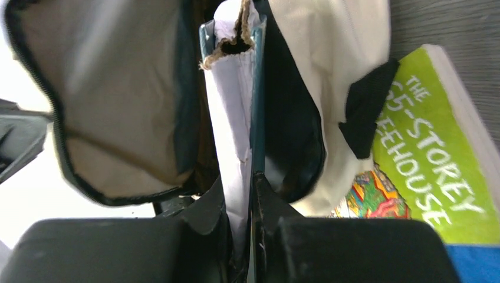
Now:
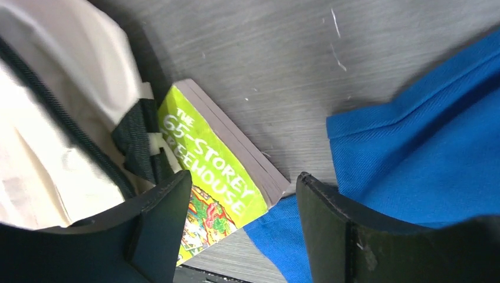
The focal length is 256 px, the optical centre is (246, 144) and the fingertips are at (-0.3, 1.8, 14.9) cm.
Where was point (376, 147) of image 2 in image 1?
out of view
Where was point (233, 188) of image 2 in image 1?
[443, 194]
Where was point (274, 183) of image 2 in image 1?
out of view
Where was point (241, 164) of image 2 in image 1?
[480, 169]
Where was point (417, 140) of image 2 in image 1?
out of view
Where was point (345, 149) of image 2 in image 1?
out of view
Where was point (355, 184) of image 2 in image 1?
out of view
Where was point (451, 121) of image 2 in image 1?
out of view
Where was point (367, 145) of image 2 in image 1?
out of view
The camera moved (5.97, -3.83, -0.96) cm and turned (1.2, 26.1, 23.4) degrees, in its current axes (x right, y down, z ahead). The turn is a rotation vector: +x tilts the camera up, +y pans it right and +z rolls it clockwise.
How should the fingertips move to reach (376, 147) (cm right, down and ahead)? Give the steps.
Match in image 1: out of view, so can't triangulate
Estimated depth ≈ 16.3 cm
Right of the camera = (x - centre x) · depth / focal length = (376 - 246) · 16.3 / 256 = 8.3 cm
Down from the camera = (y - centre y) · depth / focal length = (147 - 144) · 16.3 / 256 = 0.2 cm
From the fingertips = (right, down, depth) - fingertips = (8.3, 0.2, 16.3) - (-0.3, 1.8, 14.9) = (8.6, -1.6, 1.4) cm
If I closed now, would that point be between the fingertips? no
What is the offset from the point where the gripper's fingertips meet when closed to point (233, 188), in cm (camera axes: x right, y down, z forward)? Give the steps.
Match in image 1: (443, 194)
Lens distortion: small
Corrected for the turn = (443, 194) rotated by (-1.2, -26.1, -23.4) degrees = (304, 144)
Disparity in x = 304 - 233 = 71 px
Pixels from centre = 304 - 246 = 58 px
Depth = (focal length · move right - pixels from centre · move ahead) / disparity = (256 · 5.97 - 58 · (-0.96)) / 71 = (1528.32 - (-55.68)) / 71 = 1584 / 71 = 22.3 cm
Right of the camera = (x - centre x) · depth / focal length = (233 - 246) · 22.3 / 256 = -1.1 cm
Down from the camera = (y - centre y) · depth / focal length = (188 - 144) · 22.3 / 256 = 3.8 cm
From the fingertips = (right, down, depth) - fingertips = (-1.1, 3.8, 22.3) - (-0.3, 1.8, 14.9) = (-0.8, 2.0, 7.4) cm
If I closed now, would that point be between the fingertips? no
